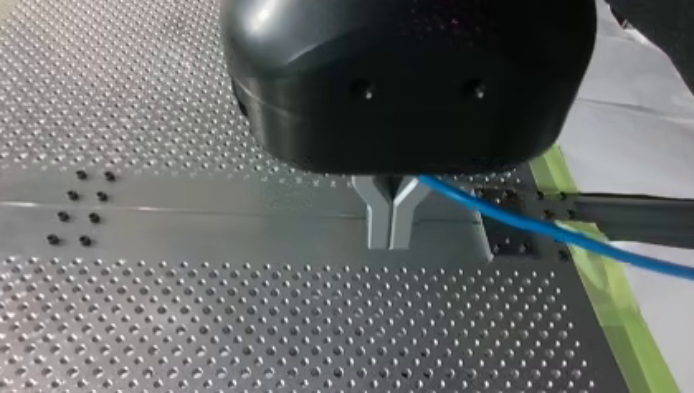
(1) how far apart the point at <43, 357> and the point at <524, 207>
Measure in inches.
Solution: roughly 20.1 in
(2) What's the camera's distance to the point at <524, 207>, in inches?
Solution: roughly 23.4 in
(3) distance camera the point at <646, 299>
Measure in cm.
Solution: roughly 52.2 cm
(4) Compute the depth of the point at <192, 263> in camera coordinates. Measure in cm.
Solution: roughly 49.6 cm
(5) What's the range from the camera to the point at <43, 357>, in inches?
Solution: roughly 16.5 in
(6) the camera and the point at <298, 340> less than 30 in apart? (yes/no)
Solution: yes
